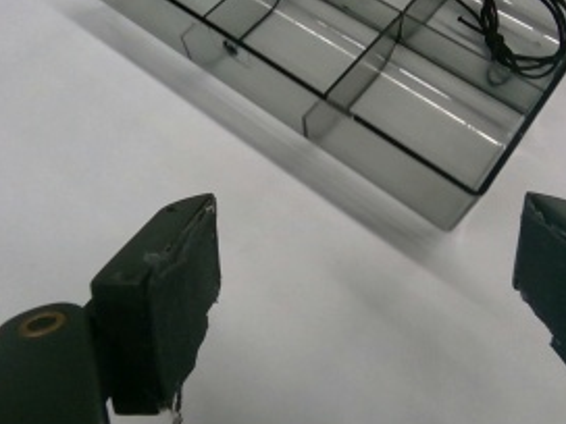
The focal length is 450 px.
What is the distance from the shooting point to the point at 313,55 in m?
0.19

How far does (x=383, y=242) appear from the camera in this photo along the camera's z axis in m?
0.16

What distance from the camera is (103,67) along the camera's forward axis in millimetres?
201

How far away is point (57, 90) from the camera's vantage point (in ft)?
0.65

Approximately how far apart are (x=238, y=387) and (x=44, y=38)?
0.17m

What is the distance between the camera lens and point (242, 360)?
152 millimetres

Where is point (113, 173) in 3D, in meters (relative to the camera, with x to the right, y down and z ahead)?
(-0.065, -0.015, 0.181)

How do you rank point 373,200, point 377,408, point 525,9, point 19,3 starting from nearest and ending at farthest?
1. point 377,408
2. point 373,200
3. point 525,9
4. point 19,3

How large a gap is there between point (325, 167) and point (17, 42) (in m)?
0.15

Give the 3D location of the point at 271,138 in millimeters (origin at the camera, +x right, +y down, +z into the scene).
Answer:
(-4, -29, 181)

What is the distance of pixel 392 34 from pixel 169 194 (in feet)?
0.37

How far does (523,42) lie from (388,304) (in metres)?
0.13

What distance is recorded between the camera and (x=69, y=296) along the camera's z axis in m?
0.17

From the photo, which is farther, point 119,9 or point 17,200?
point 119,9

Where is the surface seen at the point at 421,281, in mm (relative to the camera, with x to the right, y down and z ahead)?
(48, 24, 155)

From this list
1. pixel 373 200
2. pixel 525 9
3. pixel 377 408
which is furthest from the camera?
pixel 525 9

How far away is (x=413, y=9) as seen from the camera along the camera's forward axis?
187 millimetres

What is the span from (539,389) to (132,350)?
13.0cm

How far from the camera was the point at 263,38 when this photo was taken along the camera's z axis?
198mm

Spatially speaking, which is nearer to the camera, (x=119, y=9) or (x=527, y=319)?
(x=527, y=319)

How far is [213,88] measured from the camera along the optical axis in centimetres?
19.1

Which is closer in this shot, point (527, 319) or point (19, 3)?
point (527, 319)
